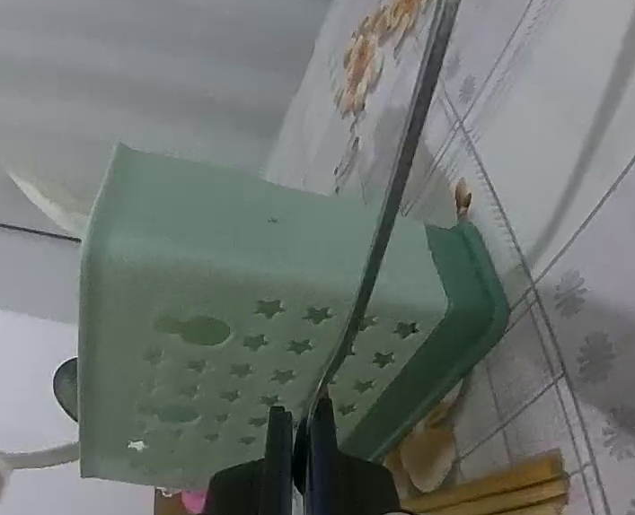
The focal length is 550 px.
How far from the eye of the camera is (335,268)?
175mm

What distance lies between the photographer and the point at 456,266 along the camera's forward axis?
20.1cm

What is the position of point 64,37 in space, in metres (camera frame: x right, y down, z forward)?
(-0.529, -0.475, 1.019)

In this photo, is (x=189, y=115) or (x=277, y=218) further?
(x=189, y=115)

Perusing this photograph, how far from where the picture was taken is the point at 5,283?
1.204m

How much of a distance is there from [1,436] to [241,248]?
5.588ft

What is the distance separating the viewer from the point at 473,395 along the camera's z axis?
19.6 cm

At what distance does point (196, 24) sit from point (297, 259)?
1019 millimetres

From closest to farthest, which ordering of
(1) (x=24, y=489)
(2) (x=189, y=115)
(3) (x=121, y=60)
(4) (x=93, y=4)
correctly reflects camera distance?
(4) (x=93, y=4)
(3) (x=121, y=60)
(2) (x=189, y=115)
(1) (x=24, y=489)

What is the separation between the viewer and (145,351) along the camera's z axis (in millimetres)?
184

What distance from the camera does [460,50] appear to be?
258 mm

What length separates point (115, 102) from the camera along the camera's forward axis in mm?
1146

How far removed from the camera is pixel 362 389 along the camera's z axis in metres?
0.214

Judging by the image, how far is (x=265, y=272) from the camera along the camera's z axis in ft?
0.542

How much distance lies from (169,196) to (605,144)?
0.453 feet

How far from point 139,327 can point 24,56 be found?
113.6 cm

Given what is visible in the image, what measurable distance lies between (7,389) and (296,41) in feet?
3.855

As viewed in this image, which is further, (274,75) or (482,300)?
(274,75)

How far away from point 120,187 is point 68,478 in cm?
164.0

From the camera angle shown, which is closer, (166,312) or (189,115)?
(166,312)

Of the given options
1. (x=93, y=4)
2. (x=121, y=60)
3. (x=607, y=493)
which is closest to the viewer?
(x=607, y=493)

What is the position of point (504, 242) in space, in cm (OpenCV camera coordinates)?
(7.0, -0.6, 19.9)

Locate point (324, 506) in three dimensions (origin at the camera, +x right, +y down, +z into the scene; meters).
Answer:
(0.001, 0.042, 0.086)
